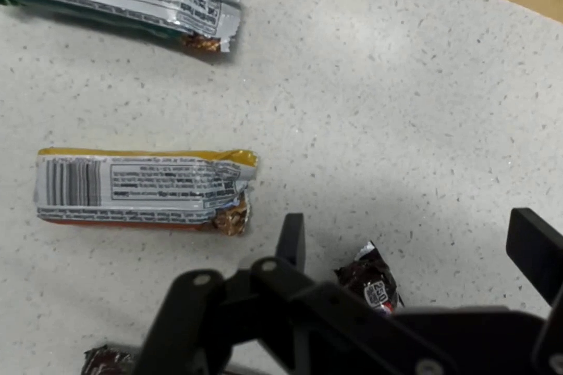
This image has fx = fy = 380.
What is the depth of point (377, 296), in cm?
21.0
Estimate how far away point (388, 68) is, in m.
0.208
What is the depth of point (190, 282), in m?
0.106
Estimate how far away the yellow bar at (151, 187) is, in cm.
19.4
